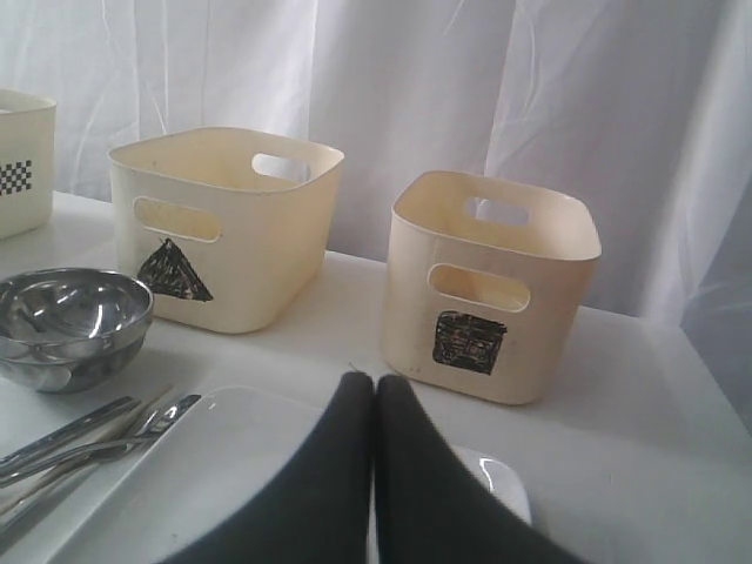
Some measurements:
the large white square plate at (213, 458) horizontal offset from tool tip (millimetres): 105 left
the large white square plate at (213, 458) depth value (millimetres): 390
